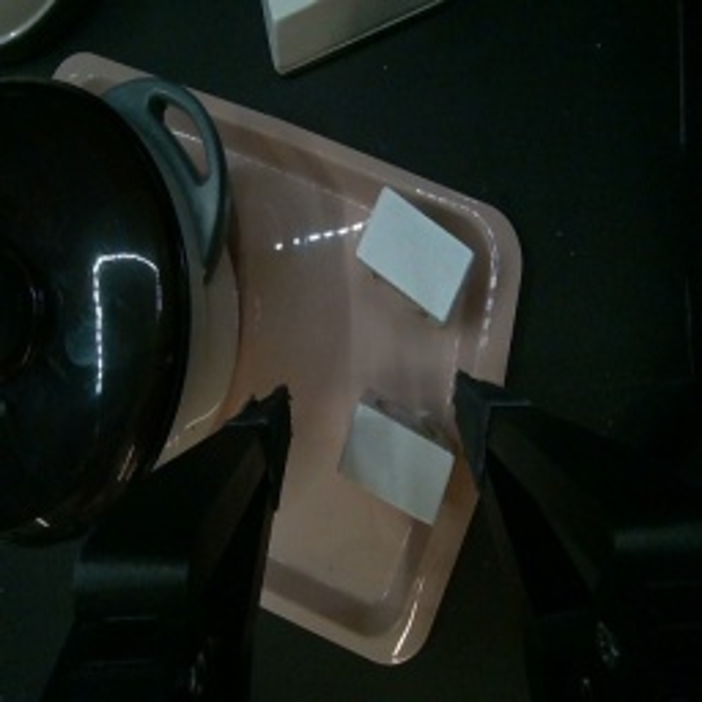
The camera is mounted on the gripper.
> Which object, the black pot seen at x=83, y=303 or the spot at pixel x=612, y=604, has more distance to the camera?
black pot seen at x=83, y=303
> Which would the camera see as farther away: the spot at pixel x=187, y=330 or the spot at pixel x=544, y=176?
spot at pixel x=544, y=176
> Next: depth of the spot at pixel x=637, y=61 minus depth of the spot at pixel x=56, y=374. Use m. Just the number.
0.056
> Along the viewing direction, how far away is the spot at pixel x=58, y=371? Use m. Just the number.
0.126
> Need depth of the spot at pixel x=437, y=124 from the camera. Use m. Just the number.
0.190
> Please give distance of the spot at pixel x=187, y=330 from the black pot seen at x=83, y=303. Use m. Just the number.
0.030
